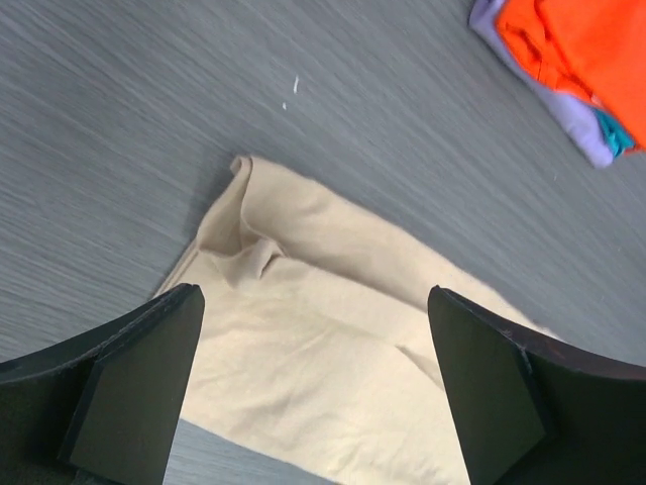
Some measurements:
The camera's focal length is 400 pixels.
Depth reading at the spot at pixel (423, 426)? Tell me briefly.
=> Roughly 35.9 centimeters from the viewpoint.
Need the camera-distance difference: the spot at pixel (540, 238) minus the spot at pixel (516, 378). Answer in a sentence.
=> Depth difference is 32.2 centimeters.
please estimate depth for the spot at pixel (29, 443)
Tell me briefly.
=> 6.2 centimeters, roughly.
The spot at pixel (564, 351) further away than the spot at pixel (87, 306)? True or false?
=> false
From where this photo was taken, how far away is the spot at pixel (156, 267)? Tell me briefly.
=> 24.6 centimeters or so.
Q: distance between the spot at pixel (540, 238) and the spot at pixel (87, 306)? Tell me briefly.
=> Roughly 40.4 centimeters.
